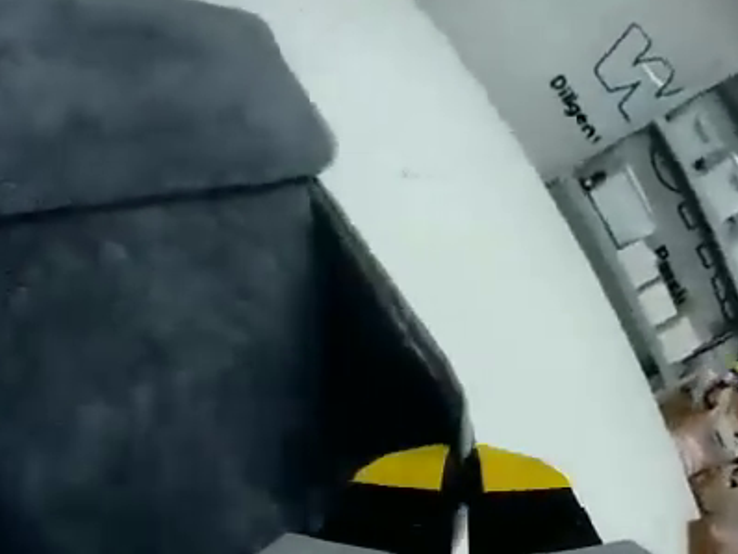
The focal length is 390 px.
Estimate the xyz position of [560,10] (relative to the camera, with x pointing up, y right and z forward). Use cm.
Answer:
(174.4, 113.9, 187.5)

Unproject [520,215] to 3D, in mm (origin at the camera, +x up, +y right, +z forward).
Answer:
(91, 221, 544)

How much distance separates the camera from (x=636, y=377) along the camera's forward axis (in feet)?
2.266

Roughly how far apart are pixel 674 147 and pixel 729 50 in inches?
43.26

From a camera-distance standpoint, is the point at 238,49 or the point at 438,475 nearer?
the point at 438,475

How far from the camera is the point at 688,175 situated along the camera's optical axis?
132.8cm

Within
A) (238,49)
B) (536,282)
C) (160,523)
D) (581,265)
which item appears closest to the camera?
(160,523)

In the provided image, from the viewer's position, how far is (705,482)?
0.905 meters

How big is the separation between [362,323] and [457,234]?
0.713 feet

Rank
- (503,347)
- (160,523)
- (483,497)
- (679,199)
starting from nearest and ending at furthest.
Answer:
1. (483,497)
2. (160,523)
3. (503,347)
4. (679,199)

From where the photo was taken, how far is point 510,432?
0.274 m

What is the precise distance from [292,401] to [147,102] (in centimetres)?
16.1

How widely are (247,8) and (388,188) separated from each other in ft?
0.730

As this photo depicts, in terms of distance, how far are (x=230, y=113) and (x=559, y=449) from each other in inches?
14.80

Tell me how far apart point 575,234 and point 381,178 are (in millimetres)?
2231

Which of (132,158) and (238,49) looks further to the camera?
(238,49)

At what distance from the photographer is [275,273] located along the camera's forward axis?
0.189m

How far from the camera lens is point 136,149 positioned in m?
0.151

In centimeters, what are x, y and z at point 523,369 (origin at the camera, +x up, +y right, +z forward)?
(-8.7, 14.0, 33.5)

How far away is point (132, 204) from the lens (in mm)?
147

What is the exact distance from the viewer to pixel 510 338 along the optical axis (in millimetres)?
346

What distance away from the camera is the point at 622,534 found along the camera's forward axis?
1.059 ft

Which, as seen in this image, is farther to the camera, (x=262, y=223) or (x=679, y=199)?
(x=679, y=199)
